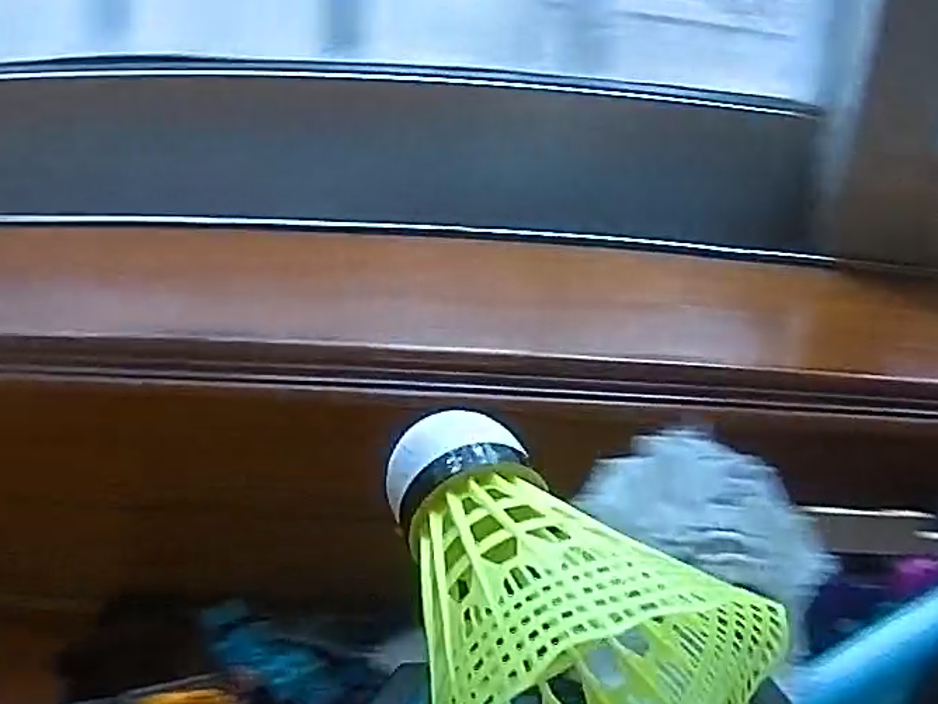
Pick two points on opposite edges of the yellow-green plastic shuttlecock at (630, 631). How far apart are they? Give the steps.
True size ≈ 4.9 cm
Edges: (430, 662), (783, 609)
Size in the image = √((783 - 430)² + (662 - 609)²) = 357 px
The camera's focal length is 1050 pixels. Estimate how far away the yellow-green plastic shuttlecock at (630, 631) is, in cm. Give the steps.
Distance from the camera = focal length · true size / size in the image = 1050 · 4.9 / 357 = 14.4 cm
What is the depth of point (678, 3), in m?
0.462
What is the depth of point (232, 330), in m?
0.291
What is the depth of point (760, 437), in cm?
30.5
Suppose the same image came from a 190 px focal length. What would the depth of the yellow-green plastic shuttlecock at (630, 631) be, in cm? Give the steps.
Distance from the camera = focal length · true size / size in the image = 190 · 4.9 / 357 = 2.6 cm
